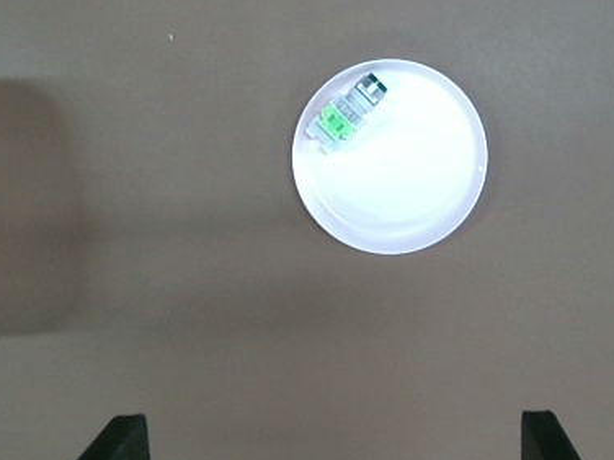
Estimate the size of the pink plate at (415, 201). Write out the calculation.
True size: about 18.6 cm
Edges: (389, 59), (389, 255)
Apparent size = 255 - 59 = 196 px
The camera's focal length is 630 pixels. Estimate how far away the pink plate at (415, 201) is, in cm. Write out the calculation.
Depth = focal length * true size / apparent size = 630 * 18.6 / 196 = 59.8 cm
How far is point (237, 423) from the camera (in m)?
0.65
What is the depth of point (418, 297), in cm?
62.9
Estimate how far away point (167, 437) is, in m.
0.65
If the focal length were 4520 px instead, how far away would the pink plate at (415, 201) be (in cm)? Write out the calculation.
Depth = focal length * true size / apparent size = 4520 * 18.6 / 196 = 428.9 cm
